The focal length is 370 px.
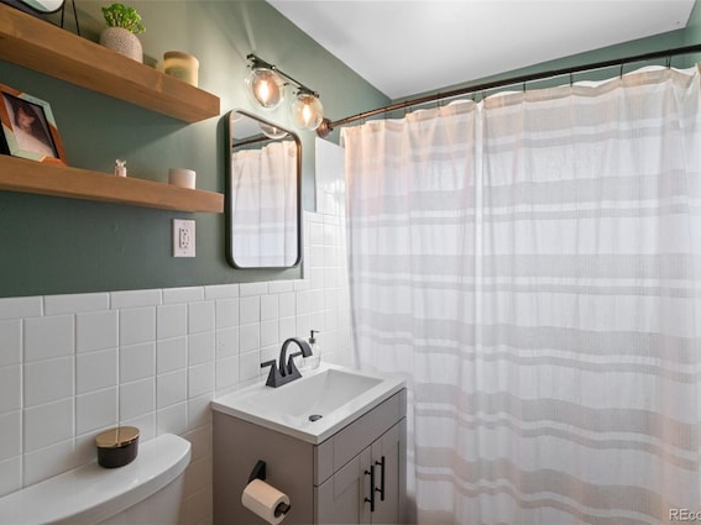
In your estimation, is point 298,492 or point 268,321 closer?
point 298,492

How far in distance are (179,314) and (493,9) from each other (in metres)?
1.93

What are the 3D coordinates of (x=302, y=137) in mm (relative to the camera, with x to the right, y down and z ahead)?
(-248, -645, 1909)

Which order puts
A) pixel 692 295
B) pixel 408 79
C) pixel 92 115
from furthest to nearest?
pixel 408 79, pixel 692 295, pixel 92 115

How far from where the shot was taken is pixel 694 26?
1734 millimetres

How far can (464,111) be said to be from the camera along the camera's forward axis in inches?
67.0

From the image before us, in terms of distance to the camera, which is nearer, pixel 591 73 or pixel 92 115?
pixel 92 115

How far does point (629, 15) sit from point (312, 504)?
100 inches

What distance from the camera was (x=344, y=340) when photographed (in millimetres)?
2157

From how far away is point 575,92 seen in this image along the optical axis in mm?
1490

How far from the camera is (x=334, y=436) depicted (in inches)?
47.5

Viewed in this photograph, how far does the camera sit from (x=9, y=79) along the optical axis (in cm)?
94

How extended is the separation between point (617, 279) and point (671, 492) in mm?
803

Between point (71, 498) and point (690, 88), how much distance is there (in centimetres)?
230

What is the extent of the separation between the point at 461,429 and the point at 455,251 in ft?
2.77

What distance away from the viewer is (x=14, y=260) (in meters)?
0.94

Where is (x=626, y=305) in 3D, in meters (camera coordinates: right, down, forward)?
(1.08, 0.17, 1.43)

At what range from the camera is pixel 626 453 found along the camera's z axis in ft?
4.77

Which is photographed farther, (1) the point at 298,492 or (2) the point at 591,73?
(2) the point at 591,73

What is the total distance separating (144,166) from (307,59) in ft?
3.68

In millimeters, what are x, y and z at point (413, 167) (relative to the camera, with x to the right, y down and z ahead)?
(315, -475, 1836)

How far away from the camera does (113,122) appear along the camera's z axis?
1.13 metres

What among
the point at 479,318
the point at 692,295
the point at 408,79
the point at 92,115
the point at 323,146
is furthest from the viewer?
the point at 408,79
